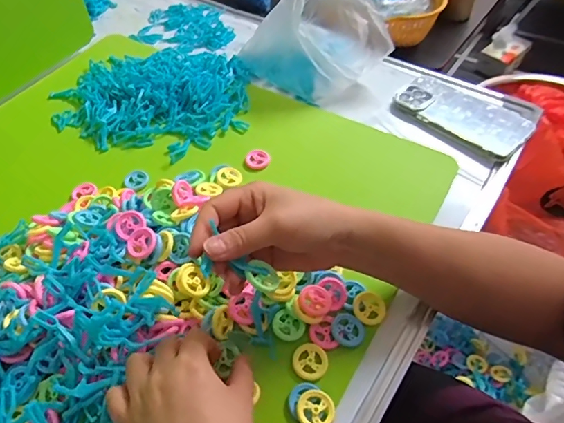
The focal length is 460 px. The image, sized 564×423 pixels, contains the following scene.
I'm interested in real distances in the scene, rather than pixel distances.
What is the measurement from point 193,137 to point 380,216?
11.42 inches

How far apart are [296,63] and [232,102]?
10.1 centimetres

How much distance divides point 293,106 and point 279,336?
1.049 feet

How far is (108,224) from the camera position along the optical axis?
0.442 m

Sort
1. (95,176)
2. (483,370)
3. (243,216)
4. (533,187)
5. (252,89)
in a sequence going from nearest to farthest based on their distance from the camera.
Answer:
(243,216) → (95,176) → (252,89) → (483,370) → (533,187)

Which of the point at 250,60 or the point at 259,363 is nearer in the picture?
the point at 259,363

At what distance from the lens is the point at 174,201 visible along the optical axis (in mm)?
473

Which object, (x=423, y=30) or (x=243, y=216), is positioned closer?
(x=243, y=216)

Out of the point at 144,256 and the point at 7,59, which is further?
the point at 7,59

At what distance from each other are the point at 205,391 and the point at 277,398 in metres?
0.090

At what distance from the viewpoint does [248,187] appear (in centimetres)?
37.1

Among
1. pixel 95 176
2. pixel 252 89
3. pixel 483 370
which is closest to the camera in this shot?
pixel 95 176

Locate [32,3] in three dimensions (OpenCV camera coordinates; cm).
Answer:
(-37.7, -31.3, 63.5)

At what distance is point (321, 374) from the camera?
401 mm

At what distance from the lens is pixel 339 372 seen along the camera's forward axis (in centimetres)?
40.2

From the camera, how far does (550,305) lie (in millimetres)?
405

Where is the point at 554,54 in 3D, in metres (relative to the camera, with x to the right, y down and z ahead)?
(0.822, -0.479, 1.401)

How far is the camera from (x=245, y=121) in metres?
0.594

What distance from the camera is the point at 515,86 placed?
3.979ft

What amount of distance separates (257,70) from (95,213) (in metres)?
0.313

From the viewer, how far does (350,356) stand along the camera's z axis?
0.411 m

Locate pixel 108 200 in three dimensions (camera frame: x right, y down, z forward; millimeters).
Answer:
(-195, -13, 499)

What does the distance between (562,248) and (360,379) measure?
670 millimetres
